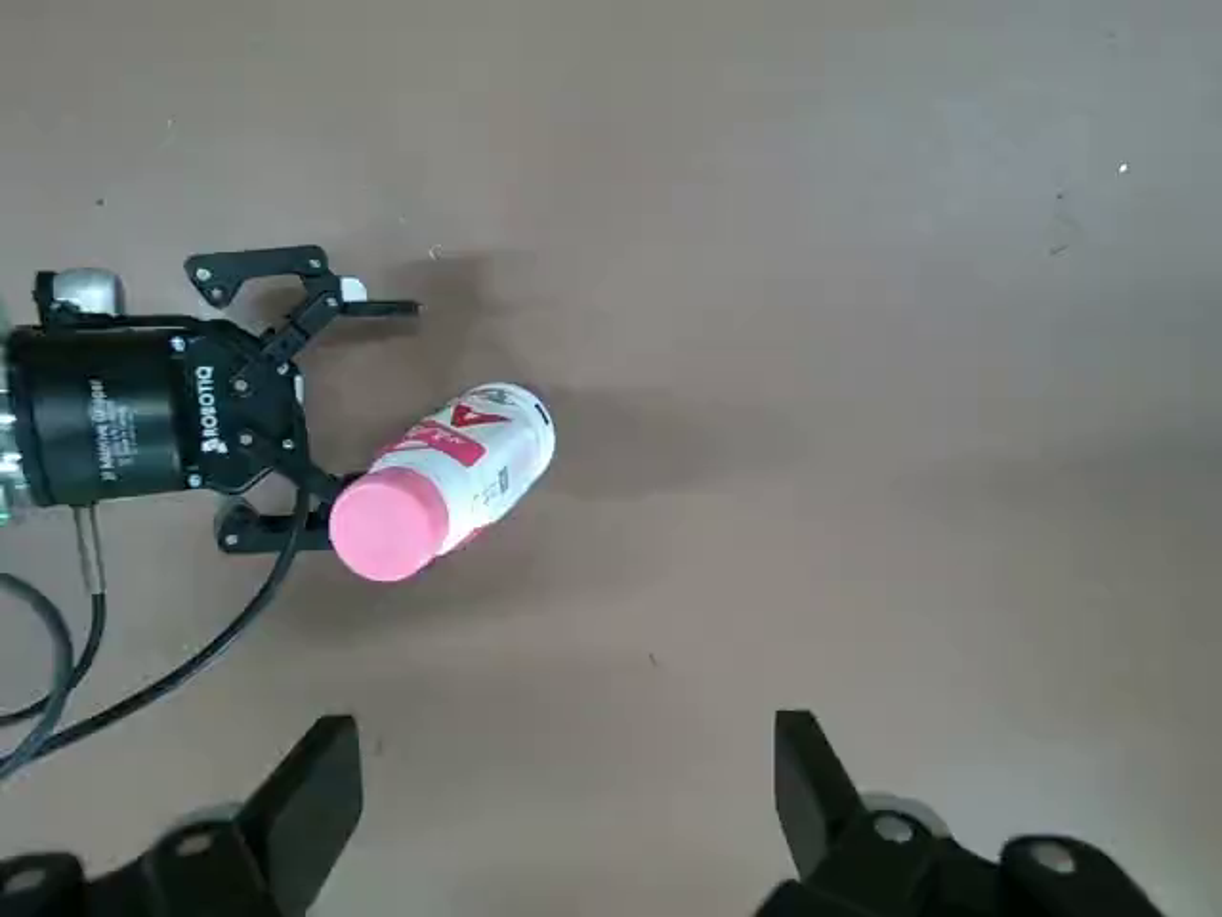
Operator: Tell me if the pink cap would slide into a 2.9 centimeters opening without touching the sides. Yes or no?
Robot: No.
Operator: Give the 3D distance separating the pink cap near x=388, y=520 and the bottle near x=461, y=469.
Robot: ~4.3 centimeters.
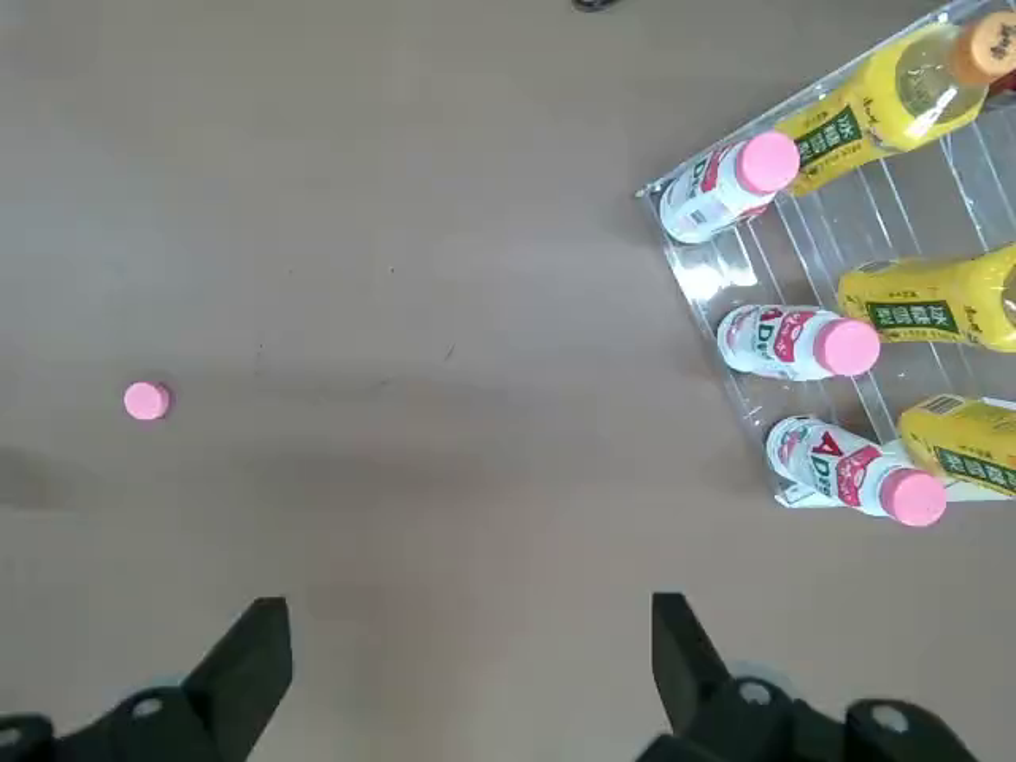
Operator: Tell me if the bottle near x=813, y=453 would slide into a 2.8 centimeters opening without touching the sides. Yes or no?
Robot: No.
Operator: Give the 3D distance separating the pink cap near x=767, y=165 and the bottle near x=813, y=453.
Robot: ~25.5 centimeters.
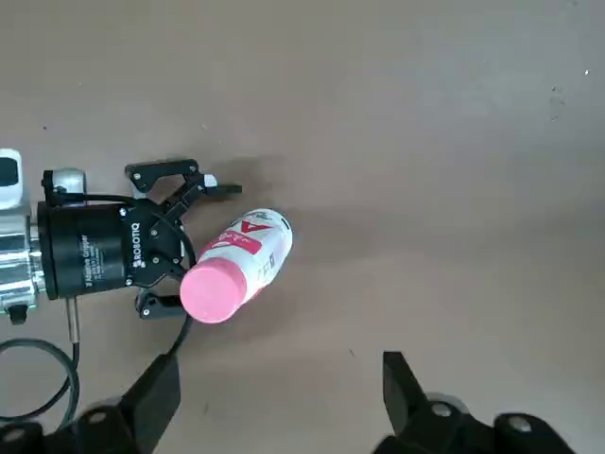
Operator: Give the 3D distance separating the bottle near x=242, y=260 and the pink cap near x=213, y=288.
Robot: ~3.1 centimeters.
